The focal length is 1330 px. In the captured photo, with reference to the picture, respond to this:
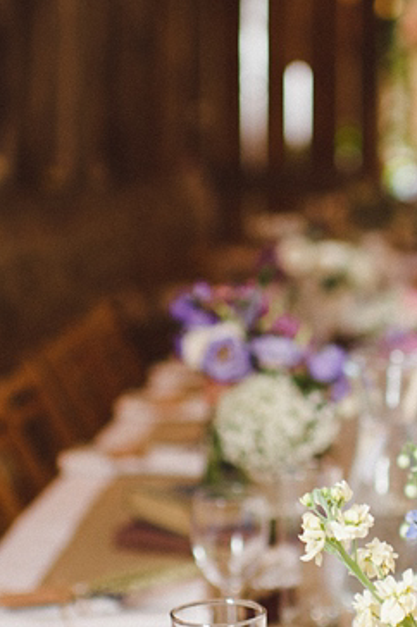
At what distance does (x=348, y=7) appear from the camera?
41.4ft

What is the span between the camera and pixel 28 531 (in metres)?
2.26

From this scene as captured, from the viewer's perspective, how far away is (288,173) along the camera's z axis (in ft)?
41.1

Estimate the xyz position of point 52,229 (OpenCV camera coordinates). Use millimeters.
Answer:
(-685, -367, 5976)

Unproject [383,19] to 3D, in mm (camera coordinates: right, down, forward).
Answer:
(1662, -2785, 12646)

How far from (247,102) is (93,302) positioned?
6470mm

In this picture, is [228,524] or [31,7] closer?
[228,524]

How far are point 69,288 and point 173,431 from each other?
3.23m

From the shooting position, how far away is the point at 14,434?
3.13 metres

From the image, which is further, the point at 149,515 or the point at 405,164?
the point at 405,164

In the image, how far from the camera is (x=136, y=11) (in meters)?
8.12

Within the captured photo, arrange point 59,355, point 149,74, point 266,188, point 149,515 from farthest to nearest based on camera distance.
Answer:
point 266,188
point 149,74
point 59,355
point 149,515

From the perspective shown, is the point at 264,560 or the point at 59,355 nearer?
the point at 264,560

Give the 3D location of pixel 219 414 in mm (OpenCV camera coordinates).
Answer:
(17, 153, 2022)

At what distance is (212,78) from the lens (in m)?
12.2

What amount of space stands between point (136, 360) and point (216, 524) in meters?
3.91

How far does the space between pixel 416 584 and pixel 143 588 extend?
81 centimetres

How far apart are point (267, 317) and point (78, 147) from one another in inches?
177

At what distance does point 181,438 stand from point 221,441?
0.94m

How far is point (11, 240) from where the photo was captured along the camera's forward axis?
5230 millimetres

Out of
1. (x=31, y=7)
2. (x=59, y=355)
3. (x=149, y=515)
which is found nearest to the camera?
(x=149, y=515)

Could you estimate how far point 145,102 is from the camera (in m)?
8.44

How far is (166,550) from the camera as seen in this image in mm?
2078
